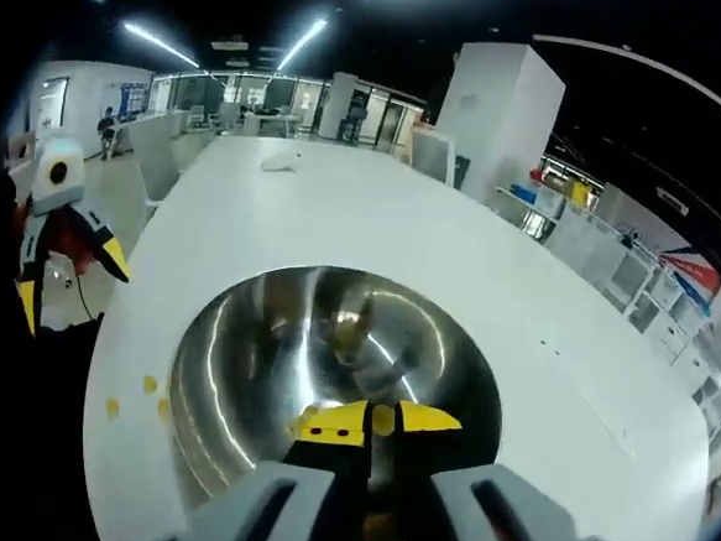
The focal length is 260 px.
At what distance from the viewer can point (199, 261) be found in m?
0.314

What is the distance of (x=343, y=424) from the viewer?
0.081 metres

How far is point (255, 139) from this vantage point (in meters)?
1.308

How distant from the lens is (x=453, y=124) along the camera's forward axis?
2.718 metres

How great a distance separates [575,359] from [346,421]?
430 millimetres

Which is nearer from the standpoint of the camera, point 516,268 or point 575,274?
point 516,268

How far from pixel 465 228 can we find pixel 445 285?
361mm

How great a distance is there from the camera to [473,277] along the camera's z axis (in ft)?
1.474

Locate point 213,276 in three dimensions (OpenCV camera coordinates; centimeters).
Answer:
(-19.0, 0.6, 29.9)

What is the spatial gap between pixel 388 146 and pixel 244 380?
682.5 cm

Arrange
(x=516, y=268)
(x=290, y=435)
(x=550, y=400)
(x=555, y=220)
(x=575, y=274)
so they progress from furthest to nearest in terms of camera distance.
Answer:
1. (x=555, y=220)
2. (x=575, y=274)
3. (x=516, y=268)
4. (x=550, y=400)
5. (x=290, y=435)

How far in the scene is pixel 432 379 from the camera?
0.516ft

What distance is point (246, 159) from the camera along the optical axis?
0.852 meters

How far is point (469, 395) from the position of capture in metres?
0.140

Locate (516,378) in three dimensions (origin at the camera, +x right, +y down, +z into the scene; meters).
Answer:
(0.188, 0.132, 0.258)

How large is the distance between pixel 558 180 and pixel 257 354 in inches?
101.46

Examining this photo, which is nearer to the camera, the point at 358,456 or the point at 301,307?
the point at 358,456

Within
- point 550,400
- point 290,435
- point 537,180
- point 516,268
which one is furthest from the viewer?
point 537,180

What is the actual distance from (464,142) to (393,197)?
8.213ft

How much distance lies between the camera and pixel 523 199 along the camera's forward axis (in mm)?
2122

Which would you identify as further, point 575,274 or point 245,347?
point 575,274

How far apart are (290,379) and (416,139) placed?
1.545 meters

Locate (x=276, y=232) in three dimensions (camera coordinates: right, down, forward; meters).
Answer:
(-0.145, -0.066, 0.429)
